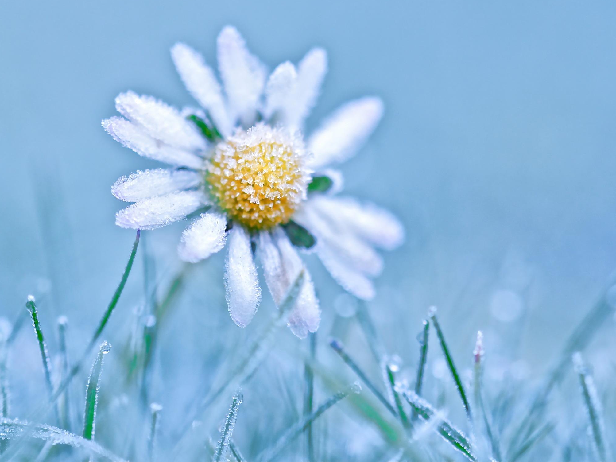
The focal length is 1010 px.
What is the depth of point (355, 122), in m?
0.090
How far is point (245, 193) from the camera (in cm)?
7.9
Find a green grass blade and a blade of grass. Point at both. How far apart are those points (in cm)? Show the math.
Green grass blade: at (117, 292), depth: about 6.8 cm
Blade of grass: at (259, 343), depth: about 6.6 cm
Offset in the image plane: about 1.0 cm
Depth offset = 6.8 - 6.6 = 0.2 cm
Straight-line distance = sqrt(offset in the image plane^2 + depth offset^2) = sqrt(1.0^2 + 0.2^2) = 1.0 cm
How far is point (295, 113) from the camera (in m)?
0.085
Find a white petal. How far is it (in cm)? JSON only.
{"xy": [307, 293], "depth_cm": 7.5}
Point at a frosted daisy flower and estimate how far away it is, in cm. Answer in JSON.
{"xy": [255, 177], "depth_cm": 8.0}
